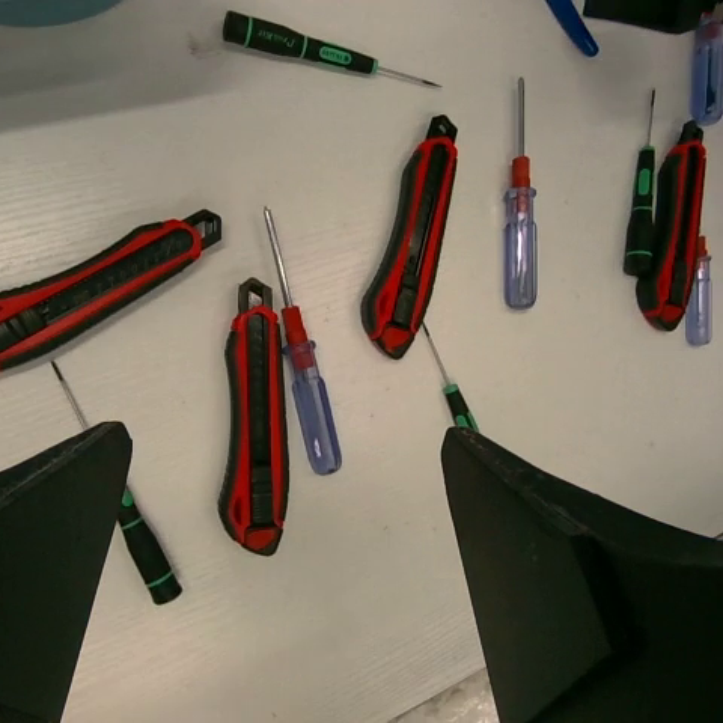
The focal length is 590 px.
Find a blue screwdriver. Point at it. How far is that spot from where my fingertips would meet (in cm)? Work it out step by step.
Where the fingertips would meet: at (285, 437), depth ≈ 14.9 cm
Blue screwdriver: at (311, 395), depth ≈ 35.2 cm
Ahead = object depth − fingertip depth = 35.2 − 14.9 = 20.3 cm
Right of the fingertips ≈ 0.8 cm
Down from the fingertips ≈ -0.2 cm
Straight-line distance = √(ahead² + right² + down²) = √(20.3² + 0.8² + (-0.2)²) = 20.3 cm
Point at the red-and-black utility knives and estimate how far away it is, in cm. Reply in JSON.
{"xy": [73, 295], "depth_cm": 30.8}
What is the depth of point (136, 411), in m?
0.333
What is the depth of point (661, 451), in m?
0.446
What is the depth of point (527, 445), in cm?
41.0
